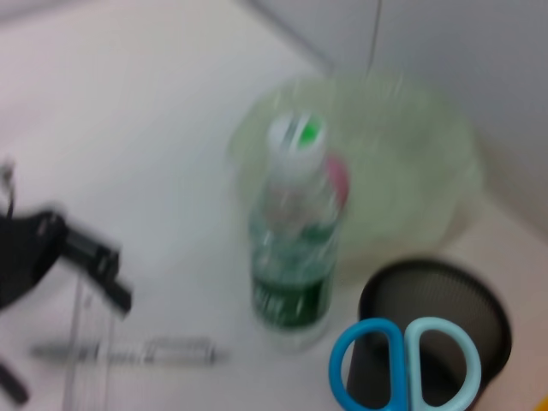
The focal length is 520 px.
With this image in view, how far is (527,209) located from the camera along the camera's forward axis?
46.3 cm

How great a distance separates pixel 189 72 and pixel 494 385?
47.6 centimetres

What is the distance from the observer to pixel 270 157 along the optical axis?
0.278m

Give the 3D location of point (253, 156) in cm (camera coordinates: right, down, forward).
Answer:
(-2.3, -4.5, 46.2)

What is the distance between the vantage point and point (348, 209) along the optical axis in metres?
0.481

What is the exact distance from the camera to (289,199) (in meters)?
0.291

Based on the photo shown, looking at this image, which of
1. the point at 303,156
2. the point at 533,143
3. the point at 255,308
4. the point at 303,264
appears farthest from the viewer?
the point at 533,143

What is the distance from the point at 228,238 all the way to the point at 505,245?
0.243m

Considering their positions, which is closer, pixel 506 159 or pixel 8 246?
pixel 8 246

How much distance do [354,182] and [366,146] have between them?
5.0 cm

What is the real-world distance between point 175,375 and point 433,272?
7.79 inches

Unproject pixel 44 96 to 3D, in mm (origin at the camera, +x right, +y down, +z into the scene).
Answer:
(-273, -128, 609)

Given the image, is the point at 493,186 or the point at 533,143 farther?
the point at 493,186

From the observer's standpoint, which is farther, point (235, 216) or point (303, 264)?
point (235, 216)

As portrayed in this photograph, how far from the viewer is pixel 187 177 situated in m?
0.518

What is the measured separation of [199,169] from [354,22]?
226mm

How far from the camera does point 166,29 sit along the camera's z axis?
70.5cm

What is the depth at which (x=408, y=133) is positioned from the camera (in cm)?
51.1

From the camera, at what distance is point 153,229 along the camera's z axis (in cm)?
47.3

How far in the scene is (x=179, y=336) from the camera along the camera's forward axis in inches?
15.73

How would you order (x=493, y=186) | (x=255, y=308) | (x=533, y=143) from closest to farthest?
(x=255, y=308) < (x=533, y=143) < (x=493, y=186)

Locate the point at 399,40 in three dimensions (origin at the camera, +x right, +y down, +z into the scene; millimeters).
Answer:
(116, -161, 505)

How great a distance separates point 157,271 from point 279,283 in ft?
0.497
